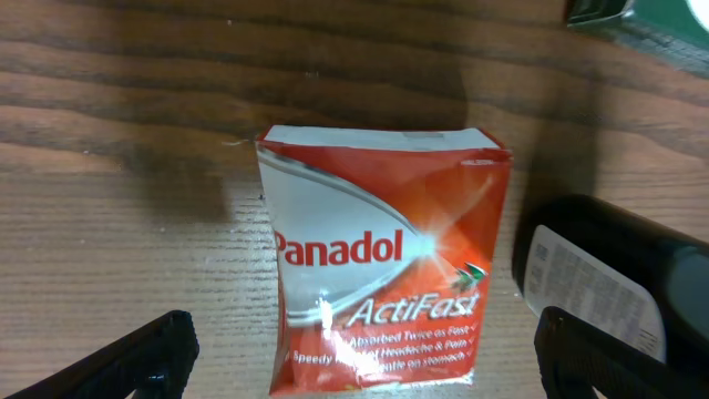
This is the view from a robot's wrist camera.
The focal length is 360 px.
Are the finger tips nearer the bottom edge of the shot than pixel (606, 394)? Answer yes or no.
No.
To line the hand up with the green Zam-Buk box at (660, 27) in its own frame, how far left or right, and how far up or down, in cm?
right by 8.8 and up by 7.2
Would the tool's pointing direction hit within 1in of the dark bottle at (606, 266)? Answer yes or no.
No.
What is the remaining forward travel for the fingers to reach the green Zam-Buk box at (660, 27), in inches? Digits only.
1.7
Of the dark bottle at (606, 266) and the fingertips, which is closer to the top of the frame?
The dark bottle at (606, 266).
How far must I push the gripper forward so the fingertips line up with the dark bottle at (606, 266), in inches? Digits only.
0.6
